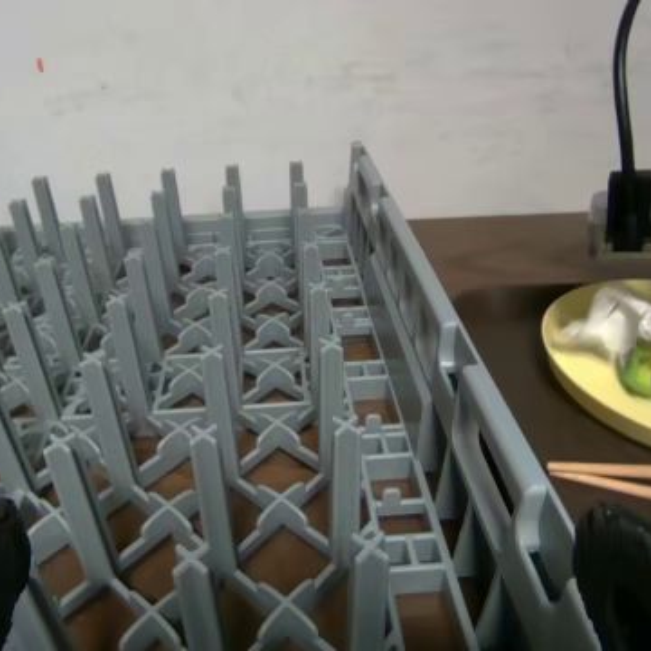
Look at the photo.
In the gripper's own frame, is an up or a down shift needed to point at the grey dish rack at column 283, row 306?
Move the gripper down.
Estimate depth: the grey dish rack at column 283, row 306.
It's roughly 17.5 inches from the lens.
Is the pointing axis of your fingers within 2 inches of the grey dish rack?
No
